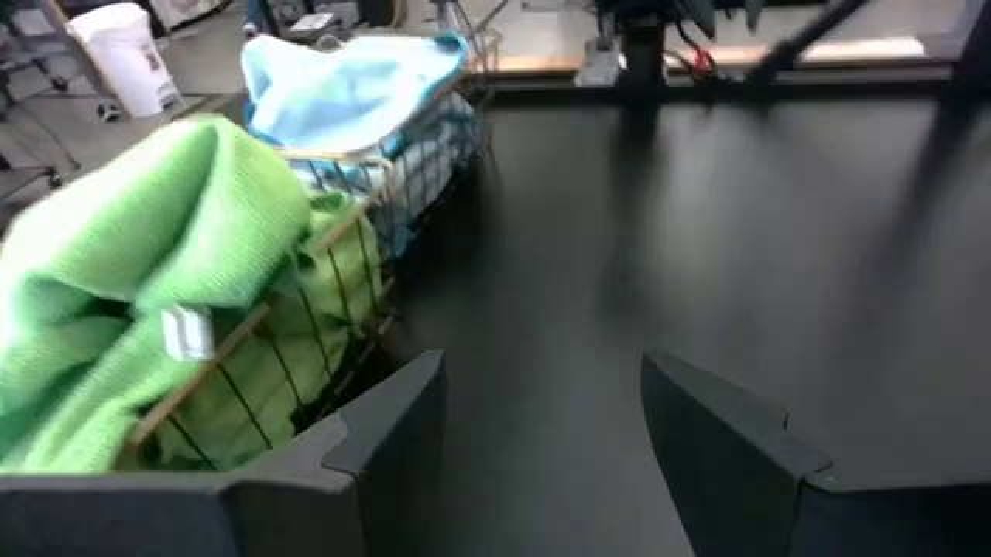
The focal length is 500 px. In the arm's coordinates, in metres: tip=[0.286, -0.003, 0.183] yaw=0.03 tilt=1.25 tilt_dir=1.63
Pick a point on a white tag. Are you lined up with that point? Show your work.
White tag: pixel (185, 328)
Where the gripper would land if it went straight down: below the picture
Offset right in the picture ≈ -0.144 m
Offset up in the picture ≈ 0.073 m
Picture right, in the arm's axes = (cos(yaw), sin(yaw)) = (cos(0.03), sin(0.03)) = (1.000, 0.030)
Picture up, in the arm's axes = (-sin(yaw), cos(yaw)) = (-0.030, 1.000)
Move = offset right · picture right + offset up · picture up = -0.144 · (1.000, 0.030) + 0.073 · (-0.030, 1.000) = (-0.146, 0.069) m
Target = tip + move = (0.286, -0.003) + (-0.146, 0.069) = (0.140, 0.066) m
Length of the move = √((-0.146)² + 0.069²) = 0.161 m
Lined up (within 0.02 m)? 0.161 ≥ 0.02, so no
